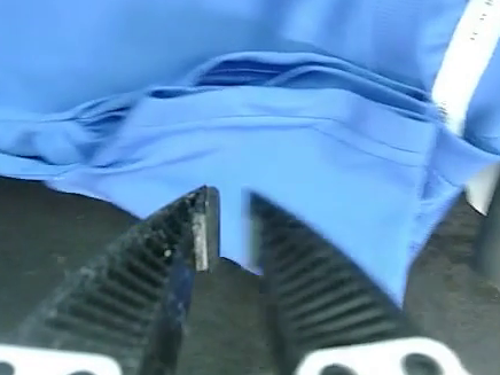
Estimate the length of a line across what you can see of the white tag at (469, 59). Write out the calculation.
Actual size ~ 1.6 cm
Edge pixels: (447, 50), (486, 66)
Apparent size = sqrt((486 - 447)**2 + (66 - 50)**2) = 42 px
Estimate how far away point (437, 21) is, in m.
0.178
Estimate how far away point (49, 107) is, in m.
0.191
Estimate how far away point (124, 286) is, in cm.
9.6
